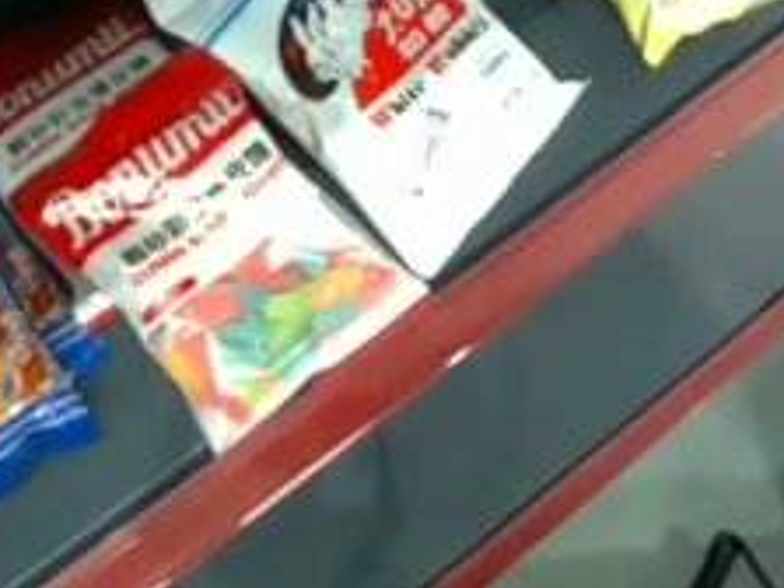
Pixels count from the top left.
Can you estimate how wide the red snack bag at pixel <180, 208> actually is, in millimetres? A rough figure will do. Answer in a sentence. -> The true width of the red snack bag at pixel <180, 208> is 105 millimetres.
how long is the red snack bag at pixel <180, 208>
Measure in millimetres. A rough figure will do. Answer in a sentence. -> The physical length of the red snack bag at pixel <180, 208> comes to roughly 165 millimetres.
